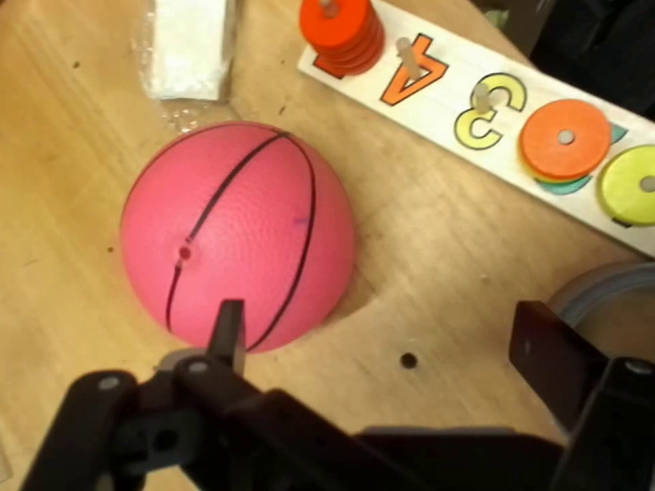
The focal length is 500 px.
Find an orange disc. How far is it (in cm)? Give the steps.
Location: (567, 128)
Edge pixels: (565, 99), (565, 180)
Size in the image = 180 - 99 = 81 px
True size ~ 3.6 cm
Depth = focal length * true size / size in the image = 500 * 3.6 / 81 = 22.2 cm
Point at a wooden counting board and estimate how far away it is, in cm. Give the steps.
Location: (598, 161)
Edge pixels: (487, 169), (536, 71)
Size in the image = sqrt((536 - 487)**2 + (169 - 71)**2) = 110 px
True size ~ 5.3 cm
Depth = focal length * true size / size in the image = 500 * 5.3 / 110 = 24.1 cm
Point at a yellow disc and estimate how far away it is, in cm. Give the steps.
Location: (649, 181)
Edge pixels: (647, 145), (647, 225)
Size in the image = 225 - 145 = 80 px
True size ~ 3.6 cm
Depth = focal length * true size / size in the image = 500 * 3.6 / 80 = 22.5 cm
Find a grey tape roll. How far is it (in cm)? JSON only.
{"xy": [613, 280], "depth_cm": 20.7}
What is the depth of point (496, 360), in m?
0.270
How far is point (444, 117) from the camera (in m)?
0.267
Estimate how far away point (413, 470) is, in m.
0.085
